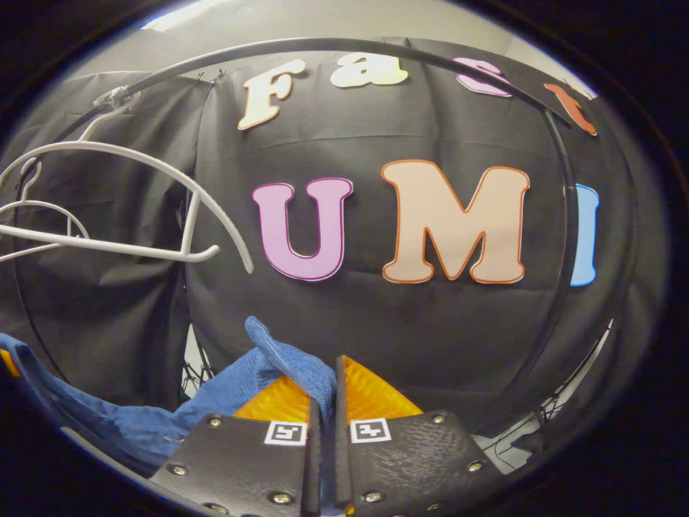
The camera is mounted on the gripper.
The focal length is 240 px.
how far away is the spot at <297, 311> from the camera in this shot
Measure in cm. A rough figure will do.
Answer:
Roughly 60 centimeters
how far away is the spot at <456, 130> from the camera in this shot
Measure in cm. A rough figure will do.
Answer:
Roughly 41 centimeters
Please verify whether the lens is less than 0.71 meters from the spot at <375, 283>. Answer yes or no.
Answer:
Yes
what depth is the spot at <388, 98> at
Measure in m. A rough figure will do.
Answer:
Roughly 0.45 meters
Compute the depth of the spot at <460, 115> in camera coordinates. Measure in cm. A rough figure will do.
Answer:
Roughly 40 centimeters
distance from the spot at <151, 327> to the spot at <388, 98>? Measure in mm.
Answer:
Roughly 1086 millimeters
